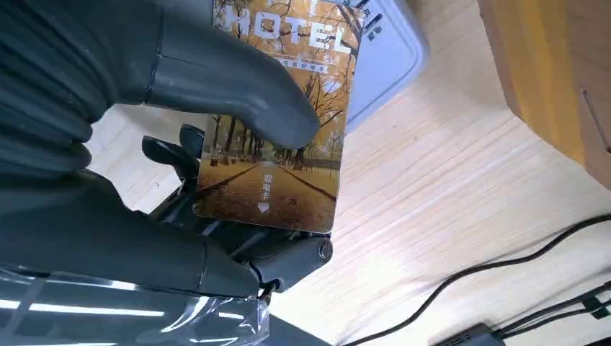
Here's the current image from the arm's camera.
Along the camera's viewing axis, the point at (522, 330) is 30.1 cm out.
